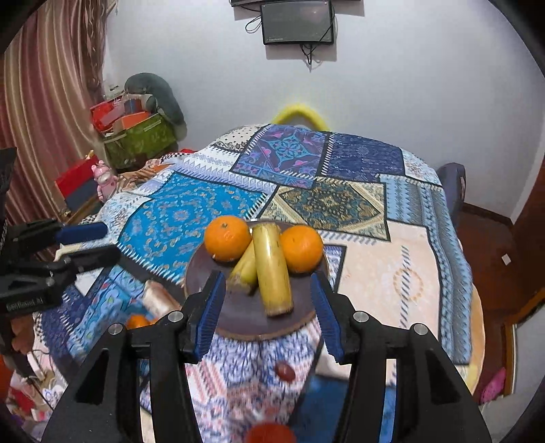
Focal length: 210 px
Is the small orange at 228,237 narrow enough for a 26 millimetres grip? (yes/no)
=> no
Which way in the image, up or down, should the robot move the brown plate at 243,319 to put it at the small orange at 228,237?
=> up
